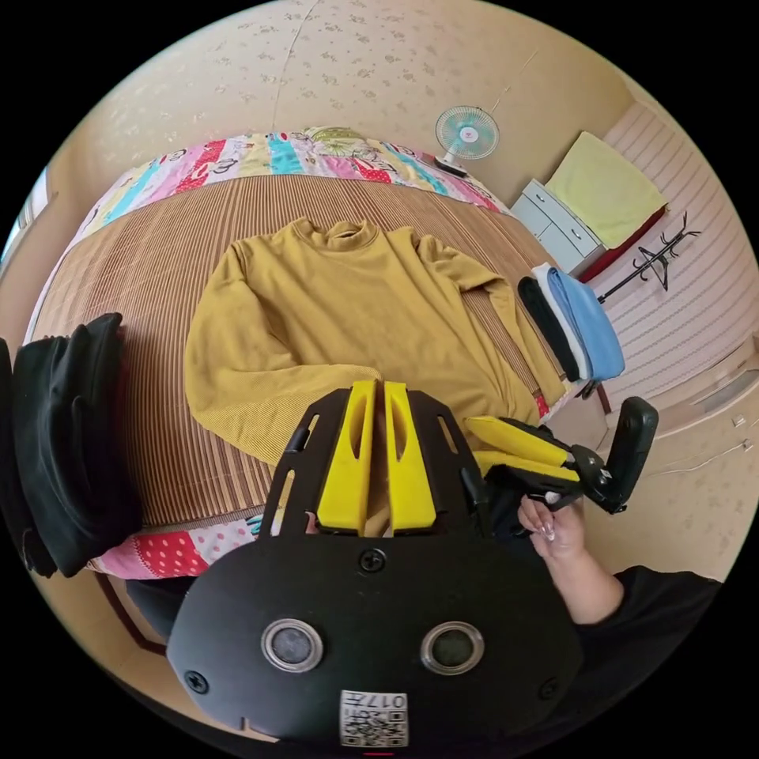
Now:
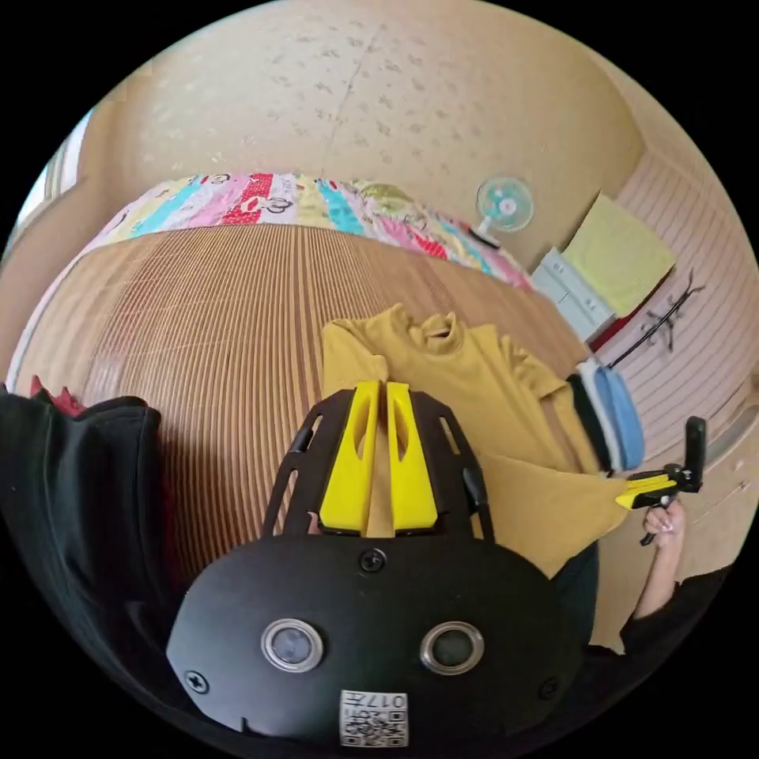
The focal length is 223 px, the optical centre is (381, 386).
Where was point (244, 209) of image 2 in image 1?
[194, 176]
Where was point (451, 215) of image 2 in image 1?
[413, 149]
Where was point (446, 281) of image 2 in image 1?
[378, 199]
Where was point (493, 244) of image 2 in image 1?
[459, 172]
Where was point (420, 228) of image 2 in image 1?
[368, 161]
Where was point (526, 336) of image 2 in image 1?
[470, 243]
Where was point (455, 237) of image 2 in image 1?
[410, 165]
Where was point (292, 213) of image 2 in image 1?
[234, 170]
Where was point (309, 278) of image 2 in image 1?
[236, 215]
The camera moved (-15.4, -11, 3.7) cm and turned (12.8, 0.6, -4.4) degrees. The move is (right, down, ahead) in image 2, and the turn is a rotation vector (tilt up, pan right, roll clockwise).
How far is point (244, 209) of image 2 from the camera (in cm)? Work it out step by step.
Same point in image 1: (194, 176)
Lens distortion: too large to triangulate
Estimated depth ≈ 44.4 cm
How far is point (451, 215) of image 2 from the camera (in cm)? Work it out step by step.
Same point in image 1: (413, 149)
Lens distortion: too large to triangulate
Estimated depth ≈ 113.2 cm
